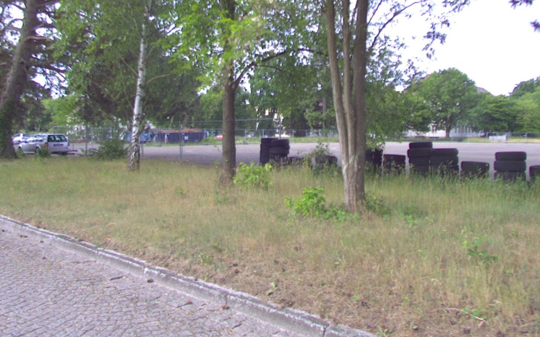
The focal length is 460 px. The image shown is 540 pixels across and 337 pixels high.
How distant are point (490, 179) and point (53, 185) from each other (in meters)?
9.84

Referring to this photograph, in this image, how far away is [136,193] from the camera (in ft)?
31.2

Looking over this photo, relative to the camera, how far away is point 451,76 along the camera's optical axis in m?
6.32

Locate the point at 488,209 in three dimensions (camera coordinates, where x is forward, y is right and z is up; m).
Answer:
(6.98, 3.29, -0.59)

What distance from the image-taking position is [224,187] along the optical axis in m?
9.50

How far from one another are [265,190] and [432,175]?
4.39 metres

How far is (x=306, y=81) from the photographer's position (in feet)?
33.6

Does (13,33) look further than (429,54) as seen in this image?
Yes

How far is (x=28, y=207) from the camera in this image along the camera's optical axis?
27.8ft

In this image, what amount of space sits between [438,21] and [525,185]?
4.01 meters

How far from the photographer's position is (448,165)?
10.8 meters

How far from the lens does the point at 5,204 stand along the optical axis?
29.1ft

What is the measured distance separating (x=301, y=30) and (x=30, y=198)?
6.30 m

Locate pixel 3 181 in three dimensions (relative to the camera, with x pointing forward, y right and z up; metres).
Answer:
(11.76, -6.82, -0.30)

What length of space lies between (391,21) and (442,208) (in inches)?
122

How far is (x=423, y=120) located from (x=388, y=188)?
2.74m

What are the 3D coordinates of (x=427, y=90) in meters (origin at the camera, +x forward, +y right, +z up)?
(6.37, 2.22, 1.06)

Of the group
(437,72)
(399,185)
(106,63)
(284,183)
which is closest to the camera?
(437,72)

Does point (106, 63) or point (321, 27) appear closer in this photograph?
point (321, 27)

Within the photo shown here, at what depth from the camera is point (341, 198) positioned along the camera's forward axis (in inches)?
297

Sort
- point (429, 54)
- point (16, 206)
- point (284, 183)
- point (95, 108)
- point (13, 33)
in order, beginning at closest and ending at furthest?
1. point (429, 54)
2. point (16, 206)
3. point (284, 183)
4. point (13, 33)
5. point (95, 108)

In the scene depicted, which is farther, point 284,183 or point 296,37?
point 284,183

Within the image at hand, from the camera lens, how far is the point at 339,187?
375 inches
